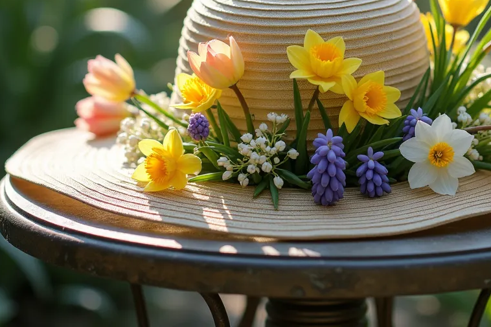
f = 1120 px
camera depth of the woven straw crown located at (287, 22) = 843 millimetres
